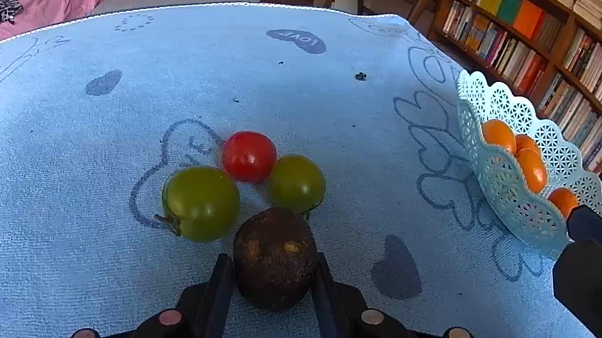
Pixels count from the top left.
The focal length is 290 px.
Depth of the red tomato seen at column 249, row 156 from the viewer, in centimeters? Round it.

Roughly 15 centimeters from the viewpoint.

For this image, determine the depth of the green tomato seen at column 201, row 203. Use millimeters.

120 millimeters.

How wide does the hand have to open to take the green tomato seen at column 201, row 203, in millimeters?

It measures about 34 millimeters.

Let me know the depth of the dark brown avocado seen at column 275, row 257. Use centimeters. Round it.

It's about 10 centimeters away.

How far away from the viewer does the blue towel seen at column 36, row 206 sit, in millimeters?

Maybe 124 millimeters.

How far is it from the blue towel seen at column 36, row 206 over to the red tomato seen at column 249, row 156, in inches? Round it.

I get 5 inches.

